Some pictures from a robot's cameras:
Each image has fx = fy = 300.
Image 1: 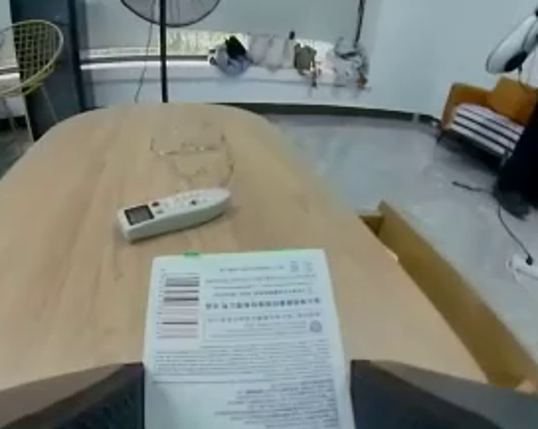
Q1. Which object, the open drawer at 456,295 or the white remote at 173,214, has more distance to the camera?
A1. It's the open drawer.

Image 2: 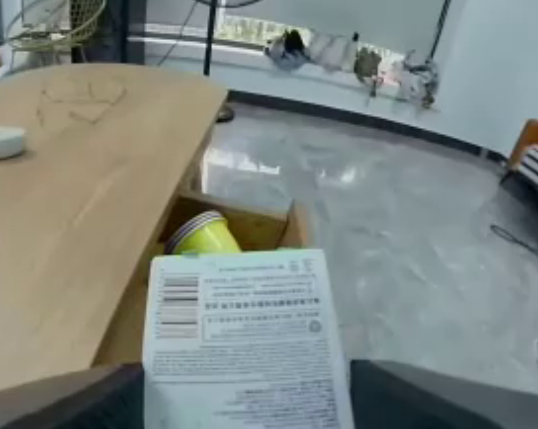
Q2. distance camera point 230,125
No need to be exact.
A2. Point 230,125 sits about 70 in away.

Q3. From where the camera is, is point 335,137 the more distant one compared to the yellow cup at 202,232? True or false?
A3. true

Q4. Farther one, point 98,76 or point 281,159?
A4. My answer is point 281,159.

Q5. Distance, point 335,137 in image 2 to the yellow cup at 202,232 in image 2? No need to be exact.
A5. About 73 in apart.

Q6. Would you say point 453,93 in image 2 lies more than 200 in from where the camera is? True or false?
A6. false

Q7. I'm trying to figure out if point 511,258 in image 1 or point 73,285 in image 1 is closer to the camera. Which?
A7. The closer one is point 73,285 in image 1.

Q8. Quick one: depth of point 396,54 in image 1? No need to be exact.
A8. 96 in from the camera.

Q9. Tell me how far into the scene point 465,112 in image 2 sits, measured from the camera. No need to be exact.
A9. It's roughly 87 in from the lens.

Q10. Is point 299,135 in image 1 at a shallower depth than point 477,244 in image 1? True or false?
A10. false

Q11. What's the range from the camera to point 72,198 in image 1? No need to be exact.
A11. 13 in.

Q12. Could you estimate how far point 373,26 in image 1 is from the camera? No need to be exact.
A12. Looks like 90 in.

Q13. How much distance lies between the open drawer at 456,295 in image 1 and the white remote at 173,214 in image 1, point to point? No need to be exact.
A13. It's about 14 in.

